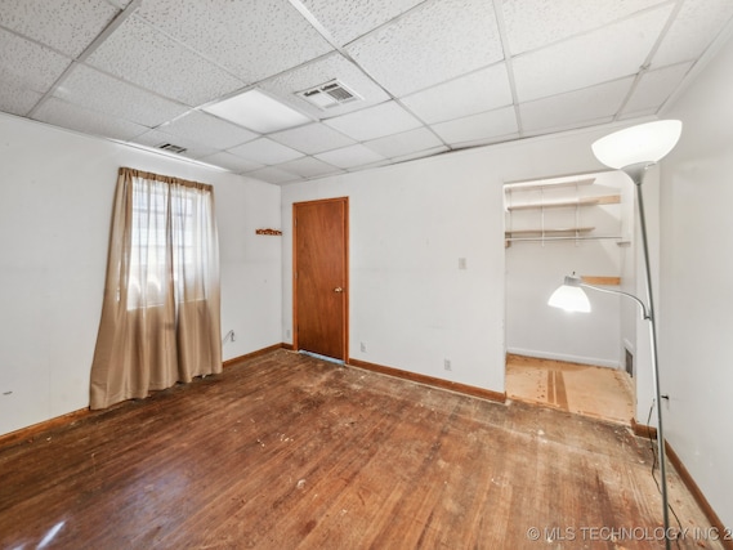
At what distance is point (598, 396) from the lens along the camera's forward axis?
10.7ft

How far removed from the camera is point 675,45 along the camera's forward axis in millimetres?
1686

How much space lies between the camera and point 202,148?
118 inches

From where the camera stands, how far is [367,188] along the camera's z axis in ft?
12.7

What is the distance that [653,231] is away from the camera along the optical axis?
2547mm

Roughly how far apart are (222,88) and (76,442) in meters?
2.95

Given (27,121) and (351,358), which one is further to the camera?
(351,358)

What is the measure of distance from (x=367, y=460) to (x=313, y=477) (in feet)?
1.36

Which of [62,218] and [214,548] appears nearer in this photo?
[214,548]

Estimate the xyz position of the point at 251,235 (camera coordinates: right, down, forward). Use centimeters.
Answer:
(-168, -58, 419)

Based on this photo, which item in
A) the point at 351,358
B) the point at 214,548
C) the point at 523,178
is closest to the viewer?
the point at 214,548

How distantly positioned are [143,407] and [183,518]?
5.37 feet

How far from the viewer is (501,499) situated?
1.88m

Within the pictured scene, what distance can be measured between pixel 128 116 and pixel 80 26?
1.04 meters

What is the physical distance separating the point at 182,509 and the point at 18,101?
300 centimetres

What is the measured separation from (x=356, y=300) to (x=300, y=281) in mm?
1033

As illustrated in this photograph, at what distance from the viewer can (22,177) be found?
7.40ft

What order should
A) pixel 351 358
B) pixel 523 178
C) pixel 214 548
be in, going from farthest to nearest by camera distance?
pixel 351 358 > pixel 523 178 > pixel 214 548

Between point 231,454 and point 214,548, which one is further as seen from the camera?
point 231,454

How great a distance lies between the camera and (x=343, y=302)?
4.10 meters

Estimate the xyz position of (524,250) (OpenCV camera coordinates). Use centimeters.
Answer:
(230, -36, 453)

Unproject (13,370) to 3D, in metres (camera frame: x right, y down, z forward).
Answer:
(-2.87, 0.77, 2.23)

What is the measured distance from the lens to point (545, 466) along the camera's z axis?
218cm
